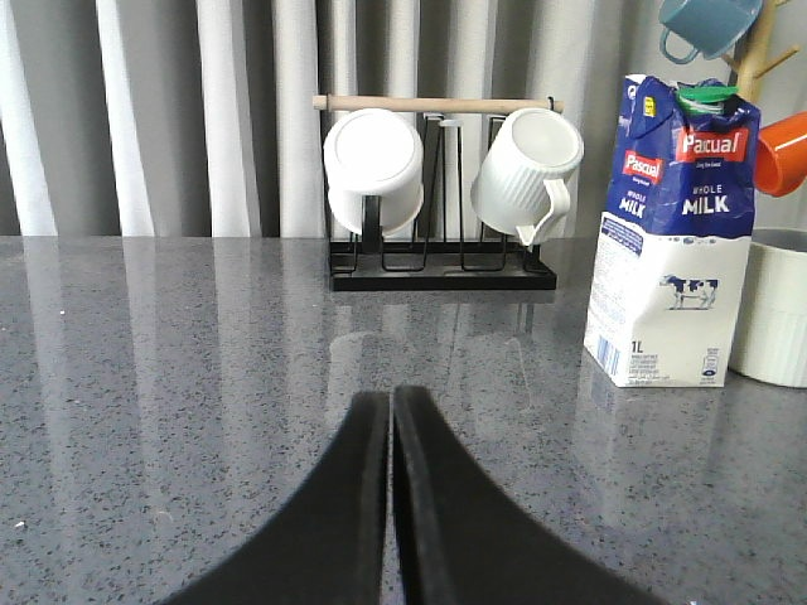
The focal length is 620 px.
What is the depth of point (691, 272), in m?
0.389
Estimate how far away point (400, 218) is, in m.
0.571
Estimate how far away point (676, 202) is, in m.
0.372
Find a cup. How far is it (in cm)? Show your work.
Location: (520, 192)
Endpoints: (501, 233), (561, 116)
Span in pixels = √((561 - 501)² + (233 - 116)²) = 131 px
Physical span ≈ 11.9 cm
Distance = focal length · physical span / span in pixels = 620 · 11.9 / 131 = 56.3 cm
